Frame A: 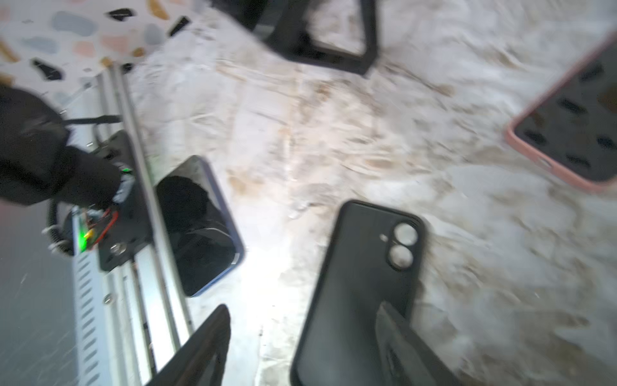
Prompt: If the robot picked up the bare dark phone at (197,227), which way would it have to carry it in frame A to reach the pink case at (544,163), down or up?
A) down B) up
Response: B

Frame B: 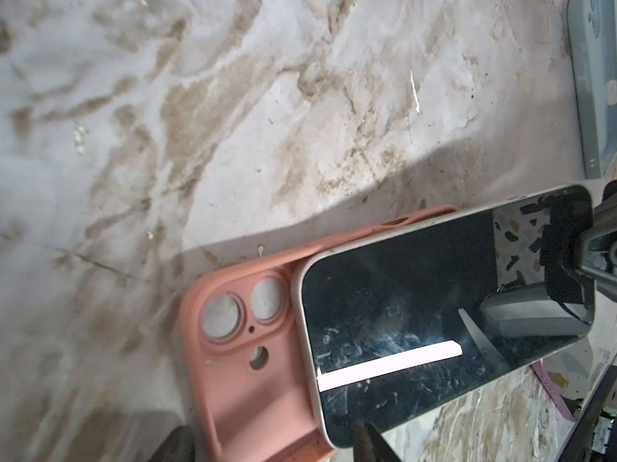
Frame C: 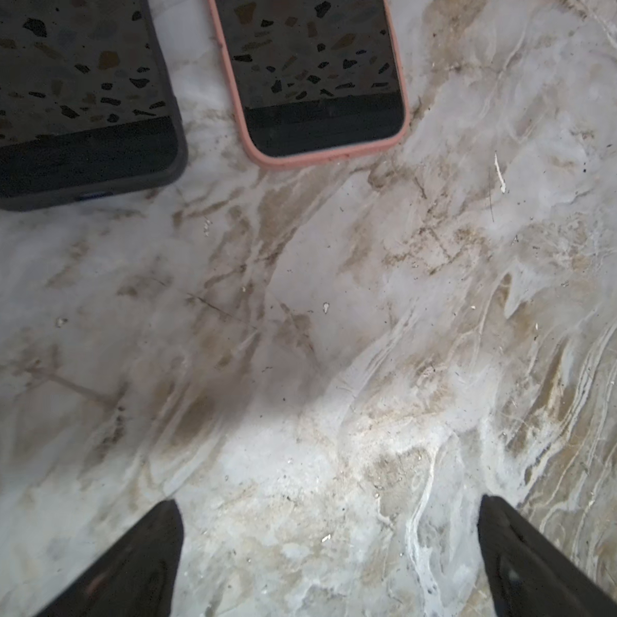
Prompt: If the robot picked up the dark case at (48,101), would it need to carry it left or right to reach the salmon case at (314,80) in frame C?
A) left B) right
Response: B

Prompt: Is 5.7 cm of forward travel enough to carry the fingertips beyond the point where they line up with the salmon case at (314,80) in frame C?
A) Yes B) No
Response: B

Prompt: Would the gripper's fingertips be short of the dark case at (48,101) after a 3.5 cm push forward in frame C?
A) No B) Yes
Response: B

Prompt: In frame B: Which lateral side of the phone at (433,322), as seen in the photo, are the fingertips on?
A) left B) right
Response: A

